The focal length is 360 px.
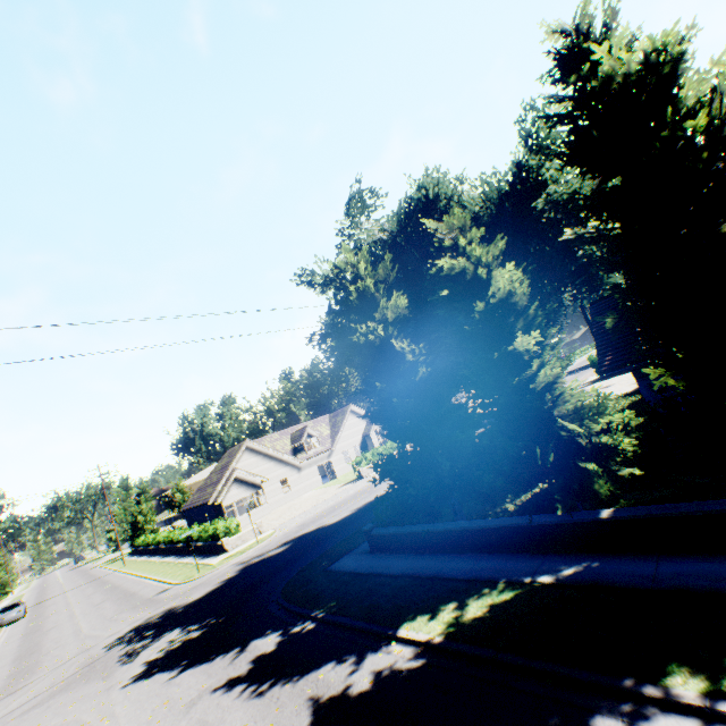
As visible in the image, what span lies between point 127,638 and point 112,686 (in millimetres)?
5003

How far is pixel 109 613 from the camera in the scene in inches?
841

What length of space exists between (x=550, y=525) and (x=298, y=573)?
10.0 meters

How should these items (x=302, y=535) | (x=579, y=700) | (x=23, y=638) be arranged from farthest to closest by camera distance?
(x=23, y=638)
(x=302, y=535)
(x=579, y=700)

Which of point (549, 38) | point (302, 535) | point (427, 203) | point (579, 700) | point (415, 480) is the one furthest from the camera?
point (302, 535)

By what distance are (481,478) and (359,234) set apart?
1195 cm

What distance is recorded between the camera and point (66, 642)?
61.4ft

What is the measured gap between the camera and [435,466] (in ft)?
37.4

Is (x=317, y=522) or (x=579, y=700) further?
(x=317, y=522)

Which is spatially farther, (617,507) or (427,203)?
(427,203)

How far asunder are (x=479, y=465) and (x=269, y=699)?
787 cm

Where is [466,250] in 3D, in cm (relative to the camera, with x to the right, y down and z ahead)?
(294, -320, 1028)

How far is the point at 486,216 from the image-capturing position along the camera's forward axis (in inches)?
531

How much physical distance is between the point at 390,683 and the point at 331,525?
46.8ft

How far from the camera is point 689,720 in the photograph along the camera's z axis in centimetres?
413

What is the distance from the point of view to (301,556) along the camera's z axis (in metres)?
16.9

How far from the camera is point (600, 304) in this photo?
12.5m

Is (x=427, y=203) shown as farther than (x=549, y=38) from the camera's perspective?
Yes

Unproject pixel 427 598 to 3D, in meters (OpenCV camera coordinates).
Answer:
(1.53, 5.63, 8.68)

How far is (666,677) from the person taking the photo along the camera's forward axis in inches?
180

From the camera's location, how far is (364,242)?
17250 mm

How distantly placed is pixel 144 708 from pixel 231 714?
3.51 m

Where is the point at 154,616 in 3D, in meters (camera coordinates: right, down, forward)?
(-9.62, 11.72, 16.78)
